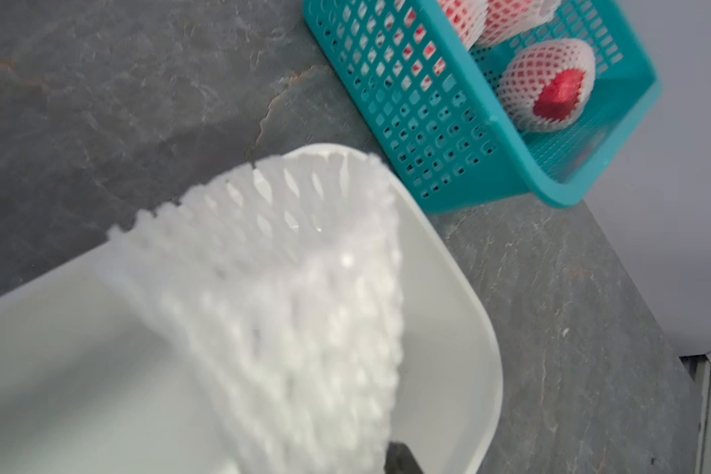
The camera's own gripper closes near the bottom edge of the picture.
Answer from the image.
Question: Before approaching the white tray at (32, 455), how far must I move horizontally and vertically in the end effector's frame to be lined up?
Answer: 11.9 cm left, 3.5 cm down.

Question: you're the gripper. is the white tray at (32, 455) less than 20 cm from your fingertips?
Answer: Yes.

